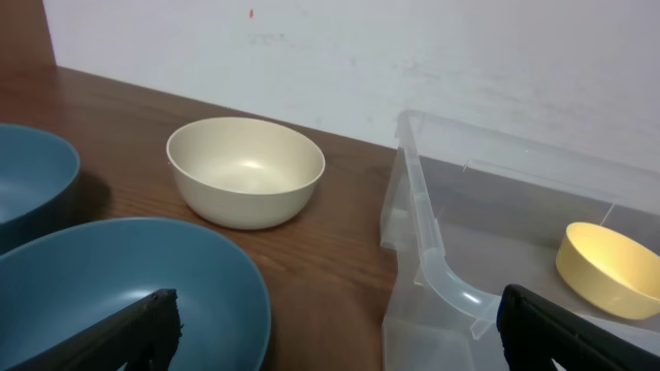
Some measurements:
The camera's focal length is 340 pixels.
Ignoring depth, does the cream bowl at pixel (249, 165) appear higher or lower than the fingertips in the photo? Higher
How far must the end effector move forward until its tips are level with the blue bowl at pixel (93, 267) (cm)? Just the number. 12.3
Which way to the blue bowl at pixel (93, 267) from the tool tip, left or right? left
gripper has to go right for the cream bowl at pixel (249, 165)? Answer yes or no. No
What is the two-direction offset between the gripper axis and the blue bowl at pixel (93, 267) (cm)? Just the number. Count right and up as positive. -17.7, -9.0
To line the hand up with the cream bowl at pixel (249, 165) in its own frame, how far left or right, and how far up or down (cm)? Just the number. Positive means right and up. -10.9, -9.6
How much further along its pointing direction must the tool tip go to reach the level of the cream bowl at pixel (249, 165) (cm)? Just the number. 33.5
